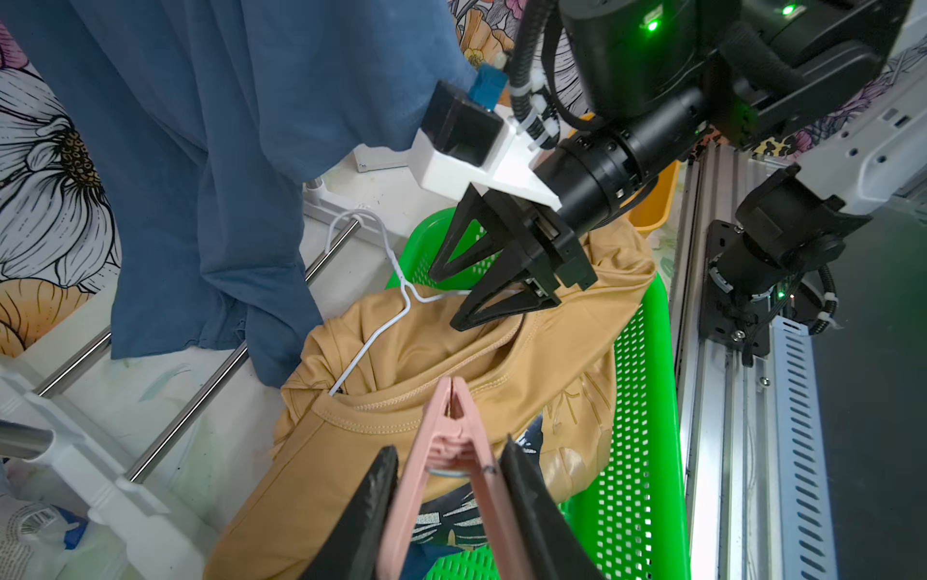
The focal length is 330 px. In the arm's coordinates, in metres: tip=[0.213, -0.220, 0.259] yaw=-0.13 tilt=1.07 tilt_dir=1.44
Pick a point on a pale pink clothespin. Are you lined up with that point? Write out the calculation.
Pale pink clothespin: at (452, 443)
Spot straight below the gripper: (454, 464)
Offset right in the image ≈ 0.000 m
Offset up in the image ≈ 0.003 m
Image right, in the arm's axes = (cos(yaw), sin(yaw)) = (cos(-0.13), sin(-0.13)) = (0.992, -0.130)
Image up, in the arm's axes = (-sin(yaw), cos(yaw)) = (0.130, 0.992)
Move = offset right * image right + offset up * image up = 0.000 * (0.992, -0.130) + 0.003 * (0.130, 0.992) = (0.000, 0.003) m
Target = tip + move = (0.213, -0.220) + (0.000, 0.003) = (0.213, -0.217) m
Distance to move = sqrt(0.000^2 + 0.003^2) = 0.003 m
Lined up (within 0.02 m)? 0.003 < 0.02, so yes
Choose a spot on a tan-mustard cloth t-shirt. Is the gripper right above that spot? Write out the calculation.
Tan-mustard cloth t-shirt: at (536, 363)
Spot straight below the gripper: (454, 464)
Offset right in the image ≈ 0.068 m
Offset up in the image ≈ 0.089 m
Image right, in the arm's axes = (cos(yaw), sin(yaw)) = (cos(-0.13), sin(-0.13)) = (0.992, -0.130)
Image up, in the arm's axes = (-sin(yaw), cos(yaw)) = (0.130, 0.992)
Move = offset right * image right + offset up * image up = 0.068 * (0.992, -0.130) + 0.089 * (0.130, 0.992) = (0.079, 0.079) m
Target = tip + move = (0.213, -0.220) + (0.079, 0.079) = (0.292, -0.141) m
Distance to move = sqrt(0.079^2 + 0.079^2) = 0.112 m
Lined up (within 0.02 m)? 0.112 >= 0.02, so no
